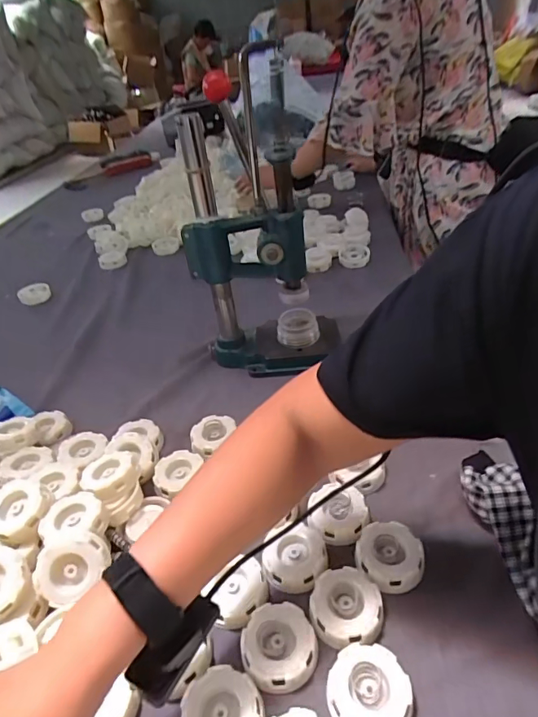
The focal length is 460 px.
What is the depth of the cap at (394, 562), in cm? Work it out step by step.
Endpoints: (389, 521), (389, 594)
Physical size ≈ 6.9 cm
Size in pixels = 594 − 521 = 73 px
Distance from the camera = focal length × physical size ÷ size in pixels = 460 × 6.9 ÷ 73 = 43.5 cm
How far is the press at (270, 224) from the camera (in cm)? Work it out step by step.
Endpoints: (217, 70), (281, 376)
Physical size ≈ 43.3 cm
Size in pixels = √((281 − 217)² + (376 − 70)²) = 313 px
Distance from the camera = focal length × physical size ÷ size in pixels = 460 × 43.3 ÷ 313 = 63.6 cm
